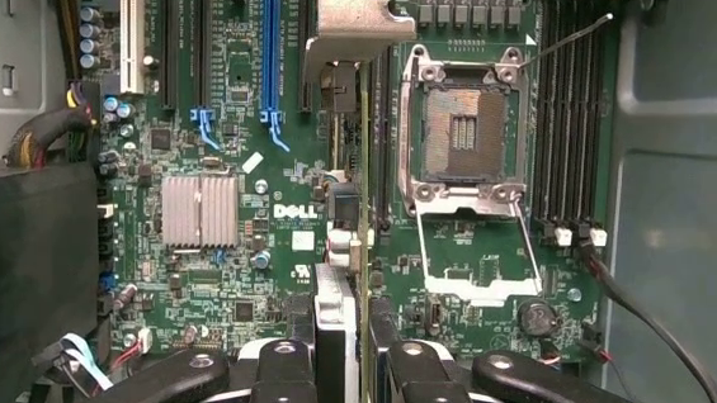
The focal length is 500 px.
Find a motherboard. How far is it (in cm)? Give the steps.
Pixel: (239, 181)
Edges: (103, 110), (611, 110)
Size in pixels = 611 - 103 = 508 px
Actual size ≈ 30.5 cm
Distance from the camera = focal length * actual size / size in pixels = 500 * 30.5 / 508 = 30.0 cm
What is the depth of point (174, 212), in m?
0.300
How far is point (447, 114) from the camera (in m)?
0.298
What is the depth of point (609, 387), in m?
0.300
